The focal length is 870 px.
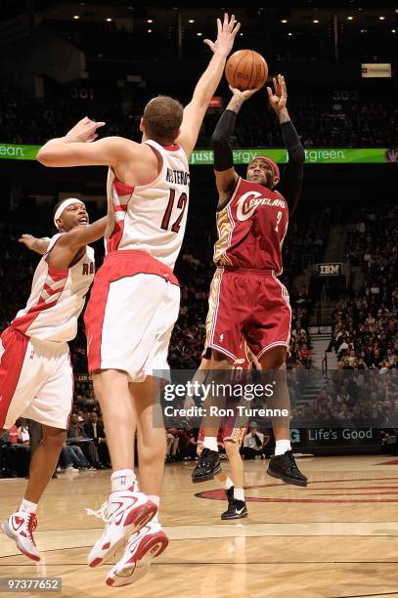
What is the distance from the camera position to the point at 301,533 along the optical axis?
688 cm

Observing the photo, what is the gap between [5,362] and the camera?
239 inches

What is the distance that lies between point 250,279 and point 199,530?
216cm

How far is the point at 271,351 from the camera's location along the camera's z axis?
6703mm

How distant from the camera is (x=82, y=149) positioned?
165 inches

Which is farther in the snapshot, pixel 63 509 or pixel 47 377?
pixel 63 509

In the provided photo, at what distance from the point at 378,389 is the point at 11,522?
14864mm

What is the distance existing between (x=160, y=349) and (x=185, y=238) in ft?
90.2

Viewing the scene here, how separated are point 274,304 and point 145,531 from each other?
10.1ft

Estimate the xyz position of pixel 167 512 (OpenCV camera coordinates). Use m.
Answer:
(-0.32, 2.21, 9.02)

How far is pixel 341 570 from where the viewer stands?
521cm

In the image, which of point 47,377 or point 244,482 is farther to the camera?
point 244,482

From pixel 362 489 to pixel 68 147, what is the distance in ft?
26.4

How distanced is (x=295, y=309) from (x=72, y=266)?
21.0 metres

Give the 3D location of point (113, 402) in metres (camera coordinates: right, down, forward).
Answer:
(-0.41, 0.49, 4.19)

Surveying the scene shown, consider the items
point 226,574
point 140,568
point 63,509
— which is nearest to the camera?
point 140,568

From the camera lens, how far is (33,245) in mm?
6746

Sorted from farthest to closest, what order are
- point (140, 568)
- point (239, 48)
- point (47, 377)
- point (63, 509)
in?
point (239, 48)
point (63, 509)
point (47, 377)
point (140, 568)

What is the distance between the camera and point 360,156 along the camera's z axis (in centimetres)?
2989

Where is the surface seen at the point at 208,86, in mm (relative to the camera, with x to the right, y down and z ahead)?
(56, -1222, 5020)

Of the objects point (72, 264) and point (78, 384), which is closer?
point (72, 264)

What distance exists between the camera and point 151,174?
4.35 m

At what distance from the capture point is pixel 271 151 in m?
29.3
